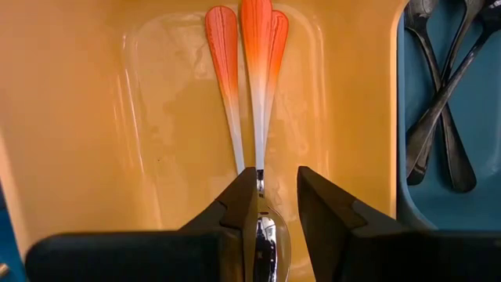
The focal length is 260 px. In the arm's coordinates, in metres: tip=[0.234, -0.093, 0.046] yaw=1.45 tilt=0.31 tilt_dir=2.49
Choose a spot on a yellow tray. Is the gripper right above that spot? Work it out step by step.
Yellow tray: at (94, 117)
Spot straight below the gripper: (256, 166)
Offset right in the image ≈ -0.073 m
Offset up in the image ≈ 0.027 m
Image right, in the arm's axes = (cos(yaw), sin(yaw)) = (cos(1.45), sin(1.45)) = (0.121, 0.993)
Image up, in the arm's axes = (-sin(yaw), cos(yaw)) = (-0.993, 0.121)
Move = offset right · image right + offset up · image up = -0.073 · (0.121, 0.993) + 0.027 · (-0.993, 0.121) = (-0.036, -0.069) m
Target = tip + move = (0.234, -0.093) + (-0.036, -0.069) = (0.198, -0.162) m
Length of the move = √((-0.036)² + (-0.069)²) = 0.078 m
Lined up (within 0.02 m)? 0.078 ≥ 0.02, so no
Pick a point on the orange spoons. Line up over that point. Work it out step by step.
Orange spoons: at (249, 59)
Spot straight below the gripper: (256, 166)
Offset right in the image ≈ -0.004 m
Offset up in the image ≈ 0.060 m
Image right, in the arm's axes = (cos(yaw), sin(yaw)) = (cos(1.45), sin(1.45)) = (0.121, 0.993)
Image up, in the arm's axes = (-sin(yaw), cos(yaw)) = (-0.993, 0.121)
Move = offset right · image right + offset up · image up = -0.004 · (0.121, 0.993) + 0.060 · (-0.993, 0.121) = (-0.060, 0.003) m
Target = tip + move = (0.234, -0.093) + (-0.060, 0.003) = (0.174, -0.090) m
Length of the move = √((-0.060)² + 0.003²) = 0.060 m
Lined up already (within 0.02 m)? 0.060 ≥ 0.02, so no
